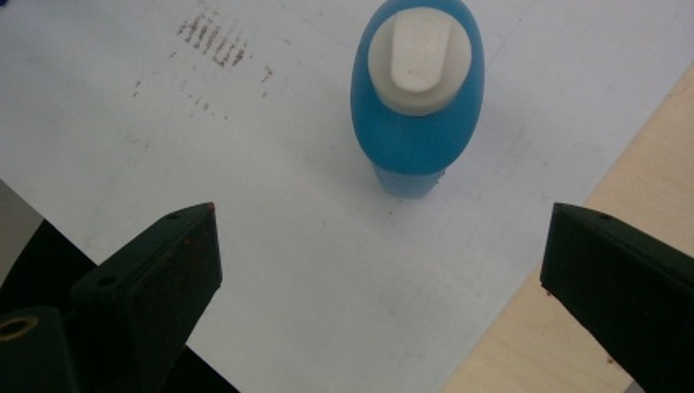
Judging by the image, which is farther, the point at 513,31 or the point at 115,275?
the point at 513,31

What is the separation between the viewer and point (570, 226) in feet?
0.283

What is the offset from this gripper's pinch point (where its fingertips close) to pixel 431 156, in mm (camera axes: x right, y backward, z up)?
(25, -27, 24)

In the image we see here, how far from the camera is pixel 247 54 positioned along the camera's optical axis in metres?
0.326

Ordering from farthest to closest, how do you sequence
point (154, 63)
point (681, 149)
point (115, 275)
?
point (154, 63) → point (681, 149) → point (115, 275)

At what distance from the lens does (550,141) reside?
0.930 ft

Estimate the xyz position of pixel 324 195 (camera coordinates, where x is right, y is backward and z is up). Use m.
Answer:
(-0.018, -0.310, 0.001)

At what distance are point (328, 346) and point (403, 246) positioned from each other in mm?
107

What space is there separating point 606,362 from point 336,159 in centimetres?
26.5

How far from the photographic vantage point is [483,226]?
28.8cm

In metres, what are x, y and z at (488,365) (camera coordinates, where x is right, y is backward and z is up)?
(0.115, -0.283, -0.136)

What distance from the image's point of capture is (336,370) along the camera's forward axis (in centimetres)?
30.1

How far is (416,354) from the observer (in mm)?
291

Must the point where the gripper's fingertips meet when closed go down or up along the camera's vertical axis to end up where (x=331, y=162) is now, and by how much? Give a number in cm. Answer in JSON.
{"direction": "up", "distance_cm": 3.8}

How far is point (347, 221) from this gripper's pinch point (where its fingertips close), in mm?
194

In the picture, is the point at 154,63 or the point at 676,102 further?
the point at 154,63

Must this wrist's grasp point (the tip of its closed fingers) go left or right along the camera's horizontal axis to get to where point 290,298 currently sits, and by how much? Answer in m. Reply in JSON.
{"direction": "left", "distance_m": 0.057}

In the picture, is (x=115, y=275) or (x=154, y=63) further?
(x=154, y=63)

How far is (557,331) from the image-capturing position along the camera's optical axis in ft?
0.907

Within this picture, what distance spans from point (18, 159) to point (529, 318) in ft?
1.655

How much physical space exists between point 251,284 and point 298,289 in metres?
0.044

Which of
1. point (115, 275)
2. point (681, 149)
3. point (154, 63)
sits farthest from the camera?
point (154, 63)

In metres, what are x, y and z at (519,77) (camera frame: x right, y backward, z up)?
(0.143, -0.289, 0.098)

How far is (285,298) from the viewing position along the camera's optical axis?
0.311 m

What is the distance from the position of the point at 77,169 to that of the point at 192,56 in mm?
161

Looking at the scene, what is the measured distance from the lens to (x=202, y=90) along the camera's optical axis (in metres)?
0.332

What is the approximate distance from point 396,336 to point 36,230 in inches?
15.68
